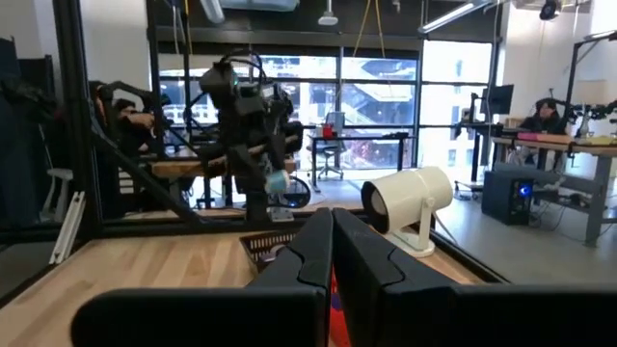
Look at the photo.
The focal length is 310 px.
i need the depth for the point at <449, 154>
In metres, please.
4.630 metres.
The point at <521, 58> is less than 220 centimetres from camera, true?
No.
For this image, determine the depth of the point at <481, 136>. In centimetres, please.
378.7 centimetres.
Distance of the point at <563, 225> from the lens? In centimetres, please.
286.8 centimetres.
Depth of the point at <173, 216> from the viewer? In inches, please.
30.1 inches.
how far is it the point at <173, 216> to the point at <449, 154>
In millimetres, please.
4587 millimetres.
